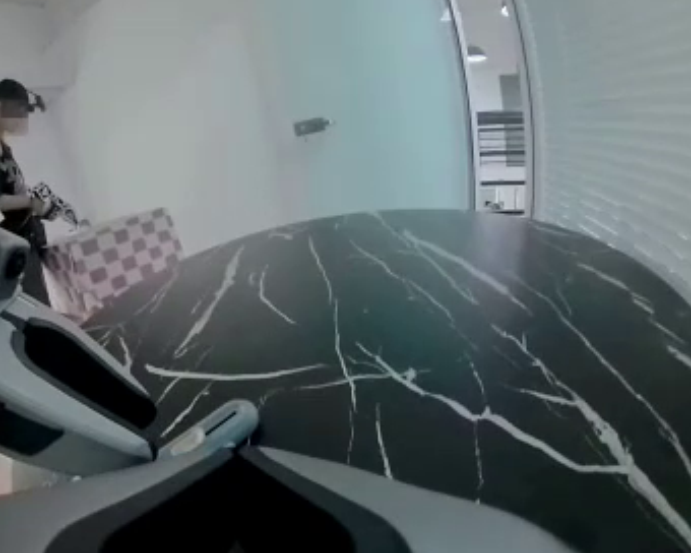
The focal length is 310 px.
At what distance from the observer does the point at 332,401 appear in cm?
21.1

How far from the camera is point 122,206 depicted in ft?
6.767

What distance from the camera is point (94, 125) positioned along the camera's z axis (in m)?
1.827

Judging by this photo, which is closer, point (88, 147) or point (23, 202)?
point (23, 202)

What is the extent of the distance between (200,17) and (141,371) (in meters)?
2.194

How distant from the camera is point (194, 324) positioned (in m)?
0.327

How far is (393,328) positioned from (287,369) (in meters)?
0.107

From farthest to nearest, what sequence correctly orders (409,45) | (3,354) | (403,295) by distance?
(409,45), (403,295), (3,354)

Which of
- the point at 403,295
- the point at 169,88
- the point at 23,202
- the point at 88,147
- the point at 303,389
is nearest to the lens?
the point at 303,389

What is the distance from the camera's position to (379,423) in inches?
7.57

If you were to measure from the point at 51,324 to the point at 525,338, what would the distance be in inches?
13.74

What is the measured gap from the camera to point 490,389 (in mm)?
213

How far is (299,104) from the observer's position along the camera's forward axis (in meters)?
1.621

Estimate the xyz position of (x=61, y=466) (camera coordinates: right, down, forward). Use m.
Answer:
(-0.122, 0.088, 0.083)

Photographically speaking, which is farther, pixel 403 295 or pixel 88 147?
pixel 88 147

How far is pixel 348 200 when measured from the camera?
1804 millimetres

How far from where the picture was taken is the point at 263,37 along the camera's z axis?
148.3 centimetres

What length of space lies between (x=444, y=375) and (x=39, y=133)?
3.331 metres

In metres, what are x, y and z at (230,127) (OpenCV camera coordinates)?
(-0.658, -0.943, 1.710)

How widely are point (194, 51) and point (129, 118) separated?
74.4 cm

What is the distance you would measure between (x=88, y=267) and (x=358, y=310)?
1.327 meters

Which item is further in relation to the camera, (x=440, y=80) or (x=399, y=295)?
(x=440, y=80)

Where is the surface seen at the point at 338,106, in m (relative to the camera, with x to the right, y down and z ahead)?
(0.000, -0.921, 1.604)
